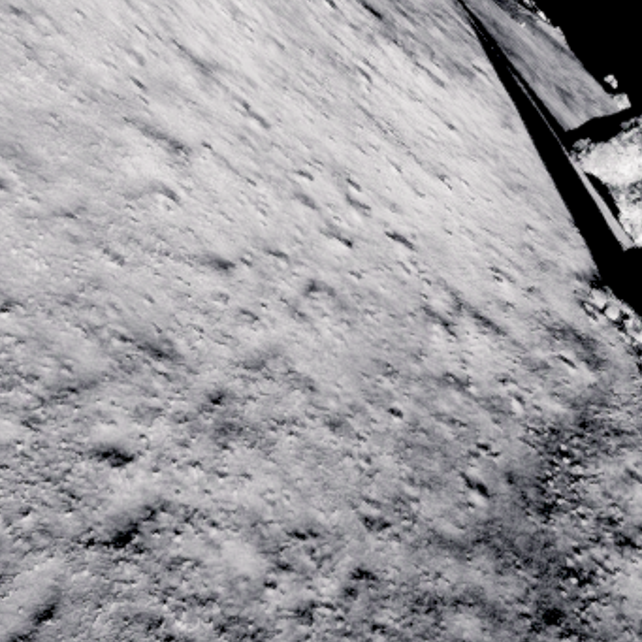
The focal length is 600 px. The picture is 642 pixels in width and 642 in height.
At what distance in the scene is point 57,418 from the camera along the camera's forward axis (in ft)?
28.5

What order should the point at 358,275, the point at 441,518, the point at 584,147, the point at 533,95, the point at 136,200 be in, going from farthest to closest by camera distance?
the point at 533,95 → the point at 584,147 → the point at 358,275 → the point at 441,518 → the point at 136,200

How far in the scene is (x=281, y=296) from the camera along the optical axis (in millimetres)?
13471

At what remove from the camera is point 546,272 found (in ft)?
81.4

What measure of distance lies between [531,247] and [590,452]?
8.52 metres

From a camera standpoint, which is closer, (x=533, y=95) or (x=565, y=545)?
(x=565, y=545)

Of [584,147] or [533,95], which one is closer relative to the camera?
[584,147]

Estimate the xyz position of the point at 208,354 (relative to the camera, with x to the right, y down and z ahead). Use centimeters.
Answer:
(-209, 54, 1130)

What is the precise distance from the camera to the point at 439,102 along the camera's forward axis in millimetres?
25071

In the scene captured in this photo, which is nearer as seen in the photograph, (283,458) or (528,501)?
(283,458)

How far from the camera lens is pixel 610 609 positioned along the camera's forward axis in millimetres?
16997

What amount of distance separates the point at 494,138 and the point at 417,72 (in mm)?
5709

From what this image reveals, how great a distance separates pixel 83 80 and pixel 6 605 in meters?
8.85

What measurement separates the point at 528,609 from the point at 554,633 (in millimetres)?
889

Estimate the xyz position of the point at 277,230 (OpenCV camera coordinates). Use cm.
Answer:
(-104, -222, 1416)

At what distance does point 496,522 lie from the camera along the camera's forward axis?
50.9ft

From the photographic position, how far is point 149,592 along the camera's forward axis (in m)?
8.85

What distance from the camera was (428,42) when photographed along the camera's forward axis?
90.1ft

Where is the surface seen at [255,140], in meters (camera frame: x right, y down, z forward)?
(-1.68, -4.65, 14.76)

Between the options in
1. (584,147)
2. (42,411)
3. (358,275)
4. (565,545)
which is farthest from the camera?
(584,147)

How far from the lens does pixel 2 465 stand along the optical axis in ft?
25.8

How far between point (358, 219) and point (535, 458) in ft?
27.3

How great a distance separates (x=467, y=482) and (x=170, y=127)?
1088 cm
